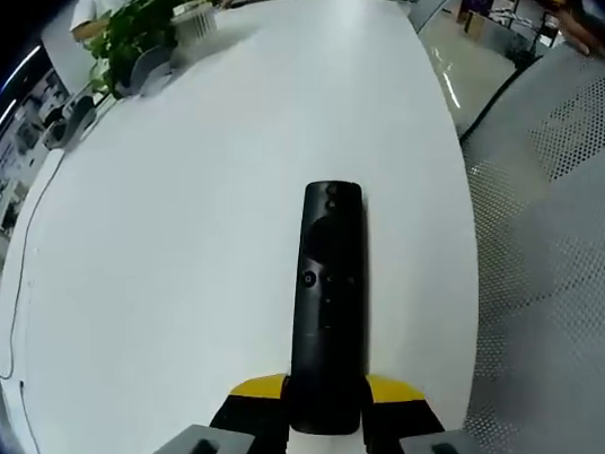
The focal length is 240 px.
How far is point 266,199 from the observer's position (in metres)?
0.171

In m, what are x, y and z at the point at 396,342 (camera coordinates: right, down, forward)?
(0.053, 0.065, 0.116)

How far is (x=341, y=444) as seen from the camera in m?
0.092

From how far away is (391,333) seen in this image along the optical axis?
0.392 ft

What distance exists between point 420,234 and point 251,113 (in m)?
0.198

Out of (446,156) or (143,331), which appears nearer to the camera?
(143,331)

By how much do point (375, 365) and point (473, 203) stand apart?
142 millimetres

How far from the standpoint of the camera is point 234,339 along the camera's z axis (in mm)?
129

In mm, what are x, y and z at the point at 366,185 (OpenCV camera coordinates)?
(45, -30, 166)

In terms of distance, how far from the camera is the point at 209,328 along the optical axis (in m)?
0.134

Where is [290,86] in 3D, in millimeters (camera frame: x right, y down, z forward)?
(-18, -164, 244)

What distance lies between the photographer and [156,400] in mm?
112

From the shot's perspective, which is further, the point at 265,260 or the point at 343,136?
the point at 343,136

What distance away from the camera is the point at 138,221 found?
18.2cm

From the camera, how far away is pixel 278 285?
14.1cm

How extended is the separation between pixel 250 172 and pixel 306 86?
13.6 cm

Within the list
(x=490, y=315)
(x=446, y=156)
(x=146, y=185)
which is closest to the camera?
(x=490, y=315)

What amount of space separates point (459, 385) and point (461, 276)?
7.2 cm

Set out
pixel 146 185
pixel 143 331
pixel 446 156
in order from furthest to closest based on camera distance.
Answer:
pixel 146 185 → pixel 446 156 → pixel 143 331

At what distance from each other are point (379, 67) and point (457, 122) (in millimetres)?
136

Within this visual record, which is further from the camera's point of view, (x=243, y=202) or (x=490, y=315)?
(x=243, y=202)

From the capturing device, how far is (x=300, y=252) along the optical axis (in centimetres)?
12.5

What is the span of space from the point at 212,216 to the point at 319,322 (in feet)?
0.371
